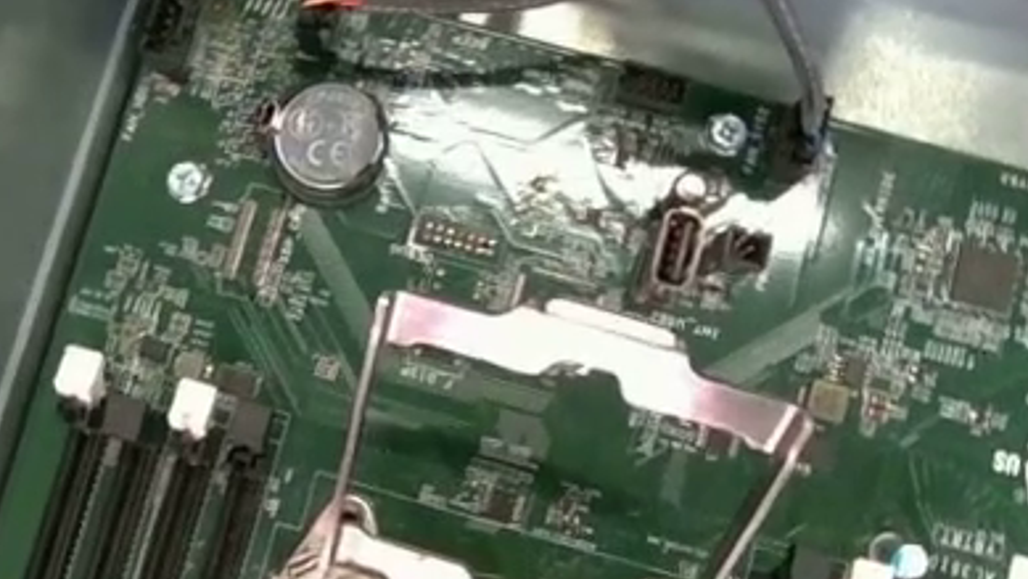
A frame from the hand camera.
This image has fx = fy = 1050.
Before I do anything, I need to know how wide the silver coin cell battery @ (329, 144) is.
0.8 inches

